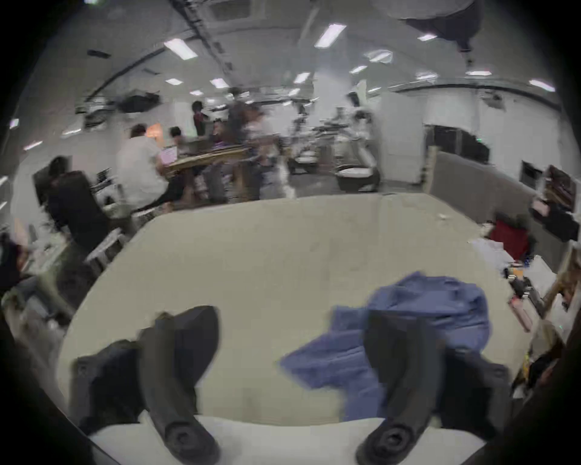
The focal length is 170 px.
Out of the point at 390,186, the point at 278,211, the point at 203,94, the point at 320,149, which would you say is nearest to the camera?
the point at 278,211

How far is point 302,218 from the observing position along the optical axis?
2.470 feet

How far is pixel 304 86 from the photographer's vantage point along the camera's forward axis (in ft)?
18.80

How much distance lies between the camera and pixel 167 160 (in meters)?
1.54

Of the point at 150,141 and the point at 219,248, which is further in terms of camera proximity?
the point at 150,141

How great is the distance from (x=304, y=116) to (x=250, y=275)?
3.53 m

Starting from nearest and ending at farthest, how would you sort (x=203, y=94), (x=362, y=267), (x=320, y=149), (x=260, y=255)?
(x=362, y=267) → (x=260, y=255) → (x=320, y=149) → (x=203, y=94)

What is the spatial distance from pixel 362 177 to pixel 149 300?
2599 mm

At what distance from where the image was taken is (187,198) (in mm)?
1600

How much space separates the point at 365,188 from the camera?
2.38m

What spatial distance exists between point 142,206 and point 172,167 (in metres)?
0.52

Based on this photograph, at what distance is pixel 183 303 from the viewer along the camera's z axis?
378 millimetres

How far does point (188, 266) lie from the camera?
51.1 cm

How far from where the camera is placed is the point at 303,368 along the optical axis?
0.25 meters

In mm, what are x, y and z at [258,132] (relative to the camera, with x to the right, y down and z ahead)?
(-395, -1222, 1836)

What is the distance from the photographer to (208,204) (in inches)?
90.93

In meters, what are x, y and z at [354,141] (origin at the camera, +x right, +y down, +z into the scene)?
(0.939, -1.349, 2.193)

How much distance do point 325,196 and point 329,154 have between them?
3.50 metres

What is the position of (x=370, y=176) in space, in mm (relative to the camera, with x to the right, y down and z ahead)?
(1171, -829, 2265)

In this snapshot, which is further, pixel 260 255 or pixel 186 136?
pixel 186 136

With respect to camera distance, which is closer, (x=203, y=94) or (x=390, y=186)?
(x=390, y=186)

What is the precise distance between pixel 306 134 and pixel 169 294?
3536 mm

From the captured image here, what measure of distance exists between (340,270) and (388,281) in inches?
5.52
